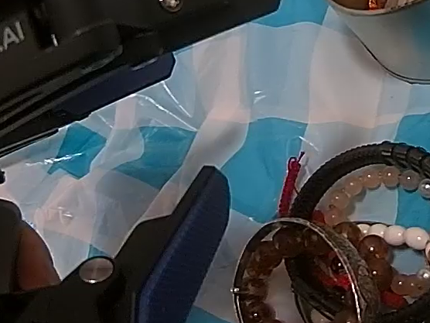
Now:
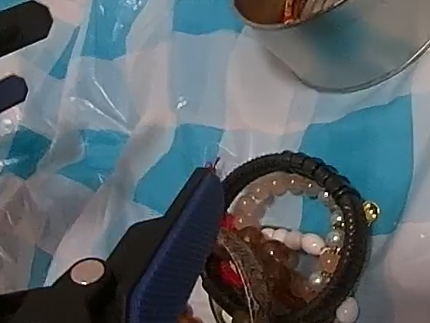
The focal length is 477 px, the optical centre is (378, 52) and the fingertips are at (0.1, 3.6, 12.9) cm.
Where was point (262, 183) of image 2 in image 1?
[355, 177]
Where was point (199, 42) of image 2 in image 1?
[278, 35]
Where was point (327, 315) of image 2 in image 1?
out of view
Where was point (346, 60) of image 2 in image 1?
out of view
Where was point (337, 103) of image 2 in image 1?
out of view
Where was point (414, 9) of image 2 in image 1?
out of view
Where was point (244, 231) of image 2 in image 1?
[339, 227]
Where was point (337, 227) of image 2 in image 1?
out of view
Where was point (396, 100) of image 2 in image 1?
out of view
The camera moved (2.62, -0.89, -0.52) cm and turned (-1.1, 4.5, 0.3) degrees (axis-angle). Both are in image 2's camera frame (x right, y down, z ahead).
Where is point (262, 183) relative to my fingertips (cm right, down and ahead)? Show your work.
In image 1: (355, 177)
Lens distortion: too large to triangulate
Estimated depth ≈ 19.5 cm
Right of the camera ≈ -5.0 cm
Down from the camera ≈ 5.7 cm
From the fingertips = (right, down, depth) - fingertips = (-5.0, 5.7, 19.5) - (0.1, 3.6, 12.9) = (-5.1, 2.1, 6.6) cm
Is that point where the fingertips would close? no
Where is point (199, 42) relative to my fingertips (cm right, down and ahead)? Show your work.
In image 1: (278, 35)
Lens distortion: too large to triangulate
Estimated depth ≈ 25.9 cm
Right of the camera ≈ -10.3 cm
Down from the camera ≈ -0.5 cm
From the fingertips = (right, down, depth) - fingertips = (-10.3, -0.5, 25.9) - (0.1, 3.6, 12.9) = (-10.4, -4.1, 13.0) cm
Is that point where the fingertips would close? no
